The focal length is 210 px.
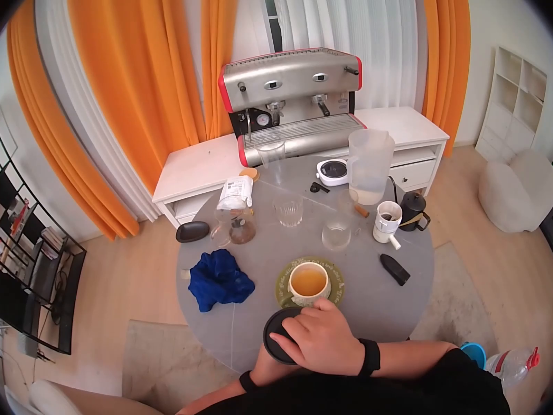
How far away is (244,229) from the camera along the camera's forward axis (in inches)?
24.91

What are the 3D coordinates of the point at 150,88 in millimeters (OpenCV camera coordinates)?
(-688, -660, 895)

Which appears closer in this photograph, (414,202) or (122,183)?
(414,202)

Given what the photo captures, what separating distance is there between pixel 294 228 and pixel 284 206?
81 mm

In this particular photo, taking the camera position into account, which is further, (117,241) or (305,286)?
(117,241)

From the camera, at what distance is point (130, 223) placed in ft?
5.019

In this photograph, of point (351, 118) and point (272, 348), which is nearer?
point (272, 348)

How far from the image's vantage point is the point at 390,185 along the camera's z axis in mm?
648

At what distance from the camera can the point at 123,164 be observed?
1.135 metres

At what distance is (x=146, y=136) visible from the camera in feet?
3.340

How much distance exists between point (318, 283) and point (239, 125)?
810 mm

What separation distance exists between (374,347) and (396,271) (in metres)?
0.275

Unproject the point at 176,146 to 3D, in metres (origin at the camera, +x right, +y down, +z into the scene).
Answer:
(-0.635, -0.392, 1.225)

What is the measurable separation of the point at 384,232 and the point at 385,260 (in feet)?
0.233

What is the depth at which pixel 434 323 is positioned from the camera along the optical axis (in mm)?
765

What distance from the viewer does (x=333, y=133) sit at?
3.008 ft

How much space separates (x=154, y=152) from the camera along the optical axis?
1105 millimetres

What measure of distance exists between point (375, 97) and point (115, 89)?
63.92 inches

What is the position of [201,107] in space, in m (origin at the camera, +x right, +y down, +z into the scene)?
(-0.449, -0.600, 1.129)

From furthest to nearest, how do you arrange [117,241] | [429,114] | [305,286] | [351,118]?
[117,241]
[429,114]
[351,118]
[305,286]

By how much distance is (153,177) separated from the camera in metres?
1.218

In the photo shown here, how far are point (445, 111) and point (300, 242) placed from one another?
5.213ft

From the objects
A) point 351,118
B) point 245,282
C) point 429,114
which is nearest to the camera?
point 245,282
